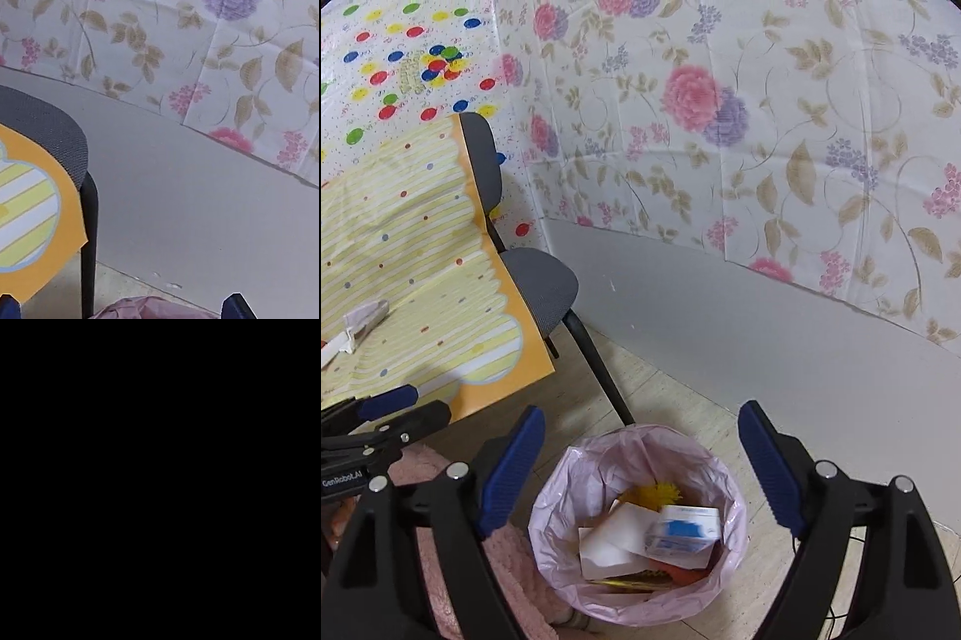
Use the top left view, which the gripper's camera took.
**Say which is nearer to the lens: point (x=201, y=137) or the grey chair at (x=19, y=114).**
The grey chair at (x=19, y=114).

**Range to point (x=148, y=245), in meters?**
Around 0.687 meters.

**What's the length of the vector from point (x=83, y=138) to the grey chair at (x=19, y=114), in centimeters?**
Around 7.0 centimeters.

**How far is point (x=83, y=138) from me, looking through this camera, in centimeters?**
Around 31.3 centimeters.

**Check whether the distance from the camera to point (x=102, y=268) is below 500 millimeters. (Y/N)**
N.

